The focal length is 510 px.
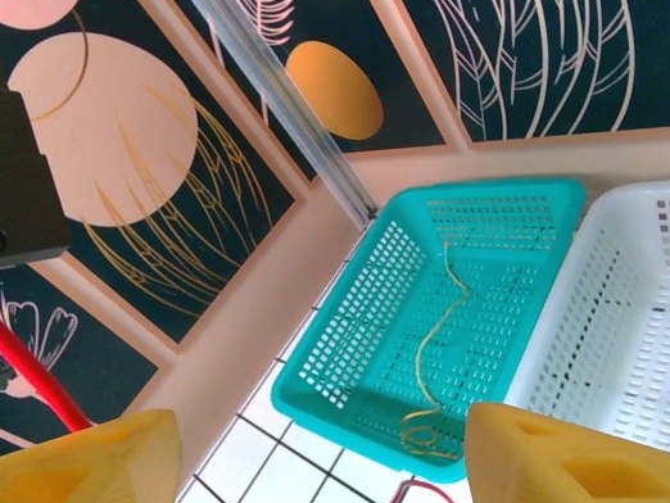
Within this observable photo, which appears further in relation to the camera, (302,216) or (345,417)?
(302,216)

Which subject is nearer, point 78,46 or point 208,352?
point 78,46

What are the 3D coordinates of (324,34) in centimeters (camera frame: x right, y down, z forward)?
(-1.5, -29.5, 68.2)

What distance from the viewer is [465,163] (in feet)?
2.397

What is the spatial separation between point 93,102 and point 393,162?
1.484 ft

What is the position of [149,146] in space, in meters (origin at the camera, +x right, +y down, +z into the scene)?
(-0.261, -0.147, 0.698)

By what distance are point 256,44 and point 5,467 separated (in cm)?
77.7

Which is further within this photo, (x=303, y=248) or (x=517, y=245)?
(x=303, y=248)

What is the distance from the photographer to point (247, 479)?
0.652 meters

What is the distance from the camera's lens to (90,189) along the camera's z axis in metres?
0.651

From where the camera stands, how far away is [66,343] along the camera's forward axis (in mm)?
648

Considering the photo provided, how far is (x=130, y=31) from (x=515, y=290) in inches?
23.73

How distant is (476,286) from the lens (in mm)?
660

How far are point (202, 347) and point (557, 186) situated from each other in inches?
21.35

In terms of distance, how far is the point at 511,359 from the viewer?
0.447 meters

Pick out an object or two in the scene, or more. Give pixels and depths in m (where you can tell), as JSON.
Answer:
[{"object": "curled tan cable", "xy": [420, 361]}, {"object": "white basket", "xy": [643, 316], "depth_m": 0.518}]

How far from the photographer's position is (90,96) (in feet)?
2.096

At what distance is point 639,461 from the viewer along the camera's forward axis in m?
0.070
